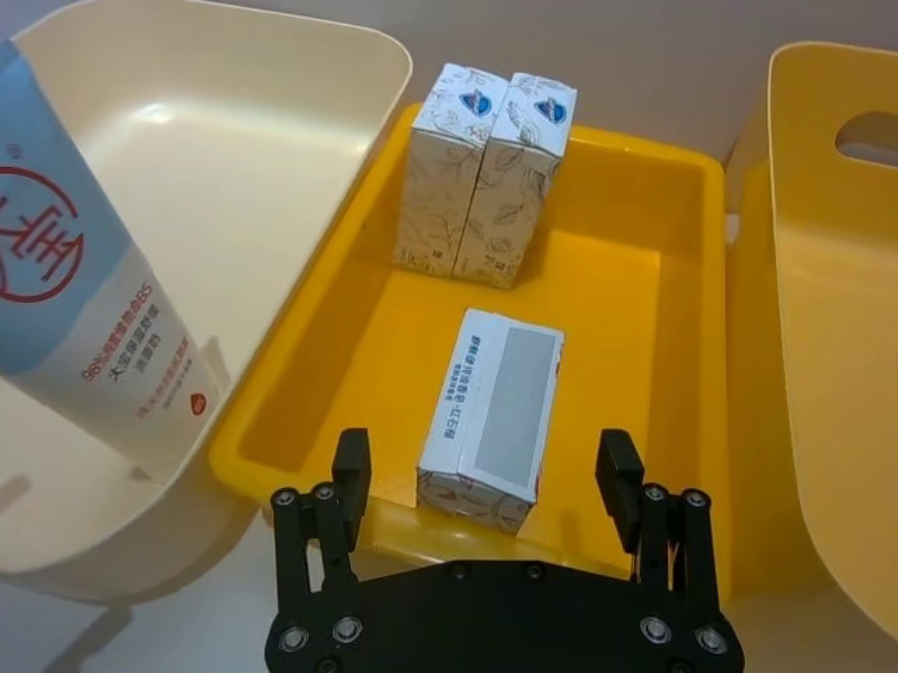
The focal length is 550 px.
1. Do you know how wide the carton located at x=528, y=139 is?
The carton located at x=528, y=139: about 1.3 inches.
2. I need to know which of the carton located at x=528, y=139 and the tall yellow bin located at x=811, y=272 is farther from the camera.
I'd go with the tall yellow bin.
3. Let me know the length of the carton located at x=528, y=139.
It measures roughly 4.3 inches.
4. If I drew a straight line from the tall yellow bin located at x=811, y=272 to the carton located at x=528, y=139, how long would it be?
They're about 8.9 inches apart.
